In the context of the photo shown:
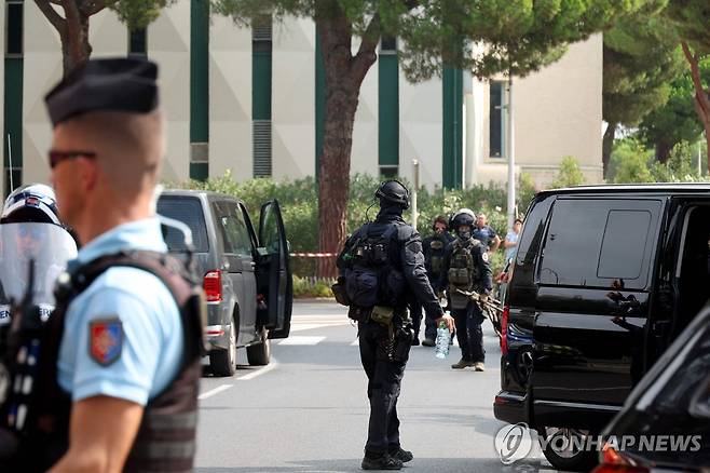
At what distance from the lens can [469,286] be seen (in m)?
17.1

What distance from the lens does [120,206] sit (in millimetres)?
3137

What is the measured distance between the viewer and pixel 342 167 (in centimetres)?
3391

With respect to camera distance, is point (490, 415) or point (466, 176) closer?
point (490, 415)

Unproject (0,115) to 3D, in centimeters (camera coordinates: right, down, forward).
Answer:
(-956, -327, 4200)

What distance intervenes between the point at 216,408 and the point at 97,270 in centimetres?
1034

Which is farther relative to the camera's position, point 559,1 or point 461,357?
point 559,1

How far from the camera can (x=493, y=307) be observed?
16938mm

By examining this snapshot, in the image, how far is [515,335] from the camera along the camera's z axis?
9375 millimetres

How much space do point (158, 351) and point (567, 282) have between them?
236 inches

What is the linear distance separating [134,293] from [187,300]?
0.14m

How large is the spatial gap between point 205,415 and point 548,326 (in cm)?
481

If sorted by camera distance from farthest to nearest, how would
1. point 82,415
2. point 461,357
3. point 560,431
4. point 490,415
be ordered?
1. point 461,357
2. point 490,415
3. point 560,431
4. point 82,415

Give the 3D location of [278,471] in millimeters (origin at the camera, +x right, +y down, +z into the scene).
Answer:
(-483, 1489, 9883)

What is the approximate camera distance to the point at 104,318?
3014mm

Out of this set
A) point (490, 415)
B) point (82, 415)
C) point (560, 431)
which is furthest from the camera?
point (490, 415)

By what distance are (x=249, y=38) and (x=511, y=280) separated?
32882 mm

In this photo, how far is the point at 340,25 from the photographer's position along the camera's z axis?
33062mm

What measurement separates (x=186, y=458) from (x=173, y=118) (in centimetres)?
3913

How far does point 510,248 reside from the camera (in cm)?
2389

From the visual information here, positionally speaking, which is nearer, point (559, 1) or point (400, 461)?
point (400, 461)

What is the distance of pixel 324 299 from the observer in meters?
32.9

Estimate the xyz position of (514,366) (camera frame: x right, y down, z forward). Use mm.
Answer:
(952, 778, 9320)
